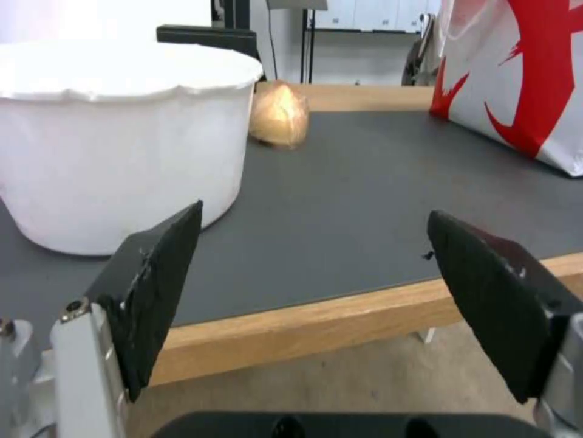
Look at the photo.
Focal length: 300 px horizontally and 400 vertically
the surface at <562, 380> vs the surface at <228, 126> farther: the surface at <228, 126>
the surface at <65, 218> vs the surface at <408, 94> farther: the surface at <408, 94>
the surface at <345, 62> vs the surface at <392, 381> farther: the surface at <345, 62>
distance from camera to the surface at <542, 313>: 8 cm
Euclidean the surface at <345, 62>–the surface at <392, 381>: 252 cm
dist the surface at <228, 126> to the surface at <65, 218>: 12 cm
